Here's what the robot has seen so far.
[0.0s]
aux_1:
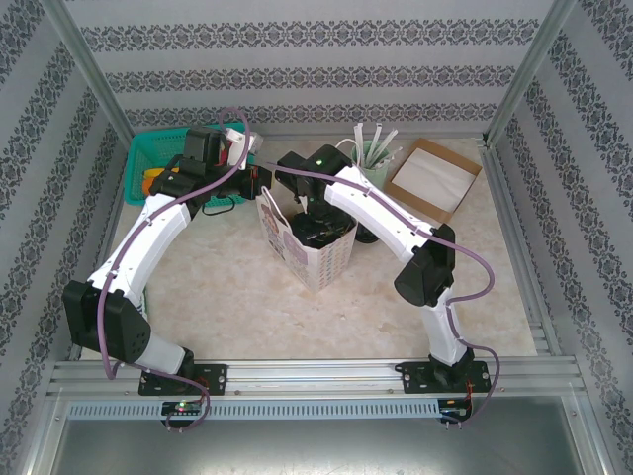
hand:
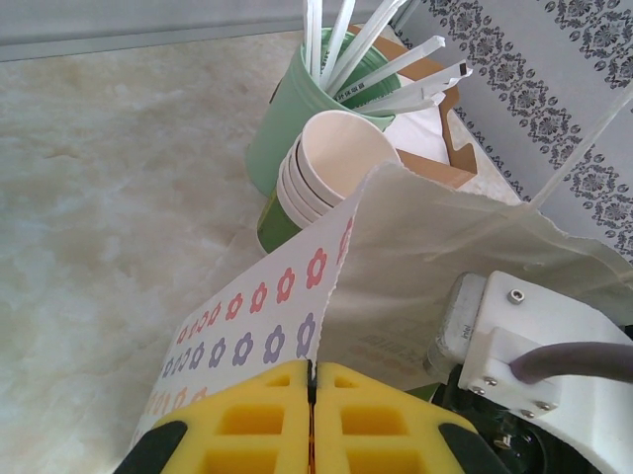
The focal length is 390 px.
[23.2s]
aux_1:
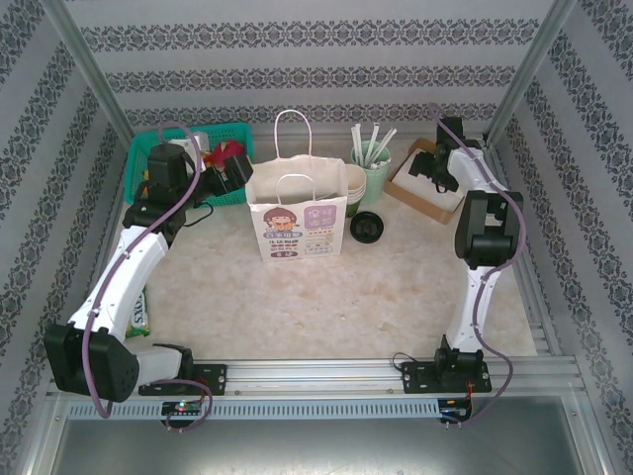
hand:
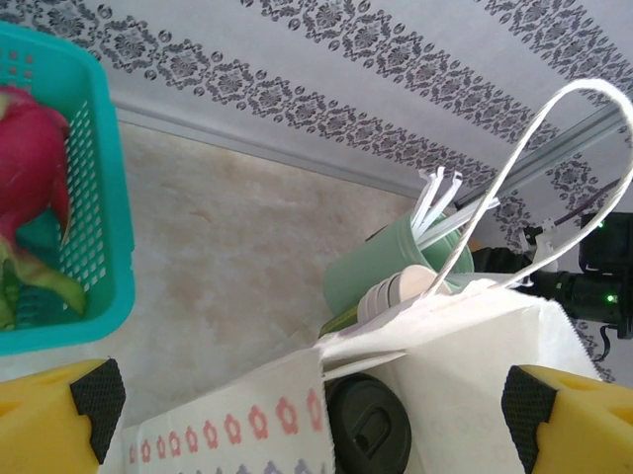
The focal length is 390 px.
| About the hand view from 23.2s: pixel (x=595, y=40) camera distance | 55.4 cm. |
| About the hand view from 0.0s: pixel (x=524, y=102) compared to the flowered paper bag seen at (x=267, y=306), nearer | The flowered paper bag seen at (x=267, y=306). |
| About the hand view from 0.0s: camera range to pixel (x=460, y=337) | 13.8 cm. |
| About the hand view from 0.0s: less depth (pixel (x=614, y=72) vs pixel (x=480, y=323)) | Pixel (x=480, y=323). |
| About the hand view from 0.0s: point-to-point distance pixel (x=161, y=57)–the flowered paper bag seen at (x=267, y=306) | 42.8 cm. |
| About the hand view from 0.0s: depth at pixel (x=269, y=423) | 7.2 cm. |
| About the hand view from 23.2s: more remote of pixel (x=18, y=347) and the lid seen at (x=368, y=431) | The lid seen at (x=368, y=431). |
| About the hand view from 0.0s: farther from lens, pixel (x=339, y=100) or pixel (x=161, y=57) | Pixel (x=161, y=57). |
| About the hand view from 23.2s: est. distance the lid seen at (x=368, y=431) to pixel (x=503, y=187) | 71.5 cm. |
